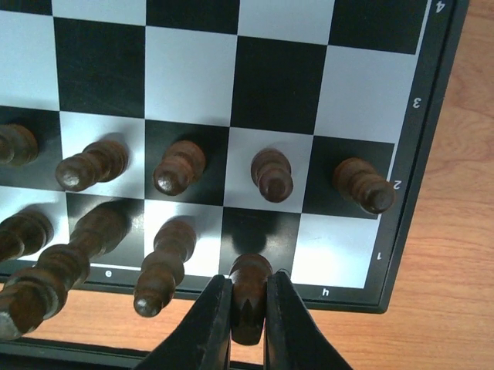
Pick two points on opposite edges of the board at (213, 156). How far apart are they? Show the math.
Real span ≈ 15.0 cm
Edges: (38, 156), (427, 156)
Span in the image = 427 - 38 = 389 px
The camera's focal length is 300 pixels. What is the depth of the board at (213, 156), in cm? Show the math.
Distance from the camera = focal length × real span / span in the image = 300 × 15.0 / 389 = 11.6 cm
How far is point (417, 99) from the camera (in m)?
0.110
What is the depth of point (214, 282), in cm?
8.4
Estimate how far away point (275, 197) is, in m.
0.093
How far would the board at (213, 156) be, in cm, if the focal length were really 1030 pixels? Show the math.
Distance from the camera = focal length × real span / span in the image = 1030 × 15.0 / 389 = 39.7 cm
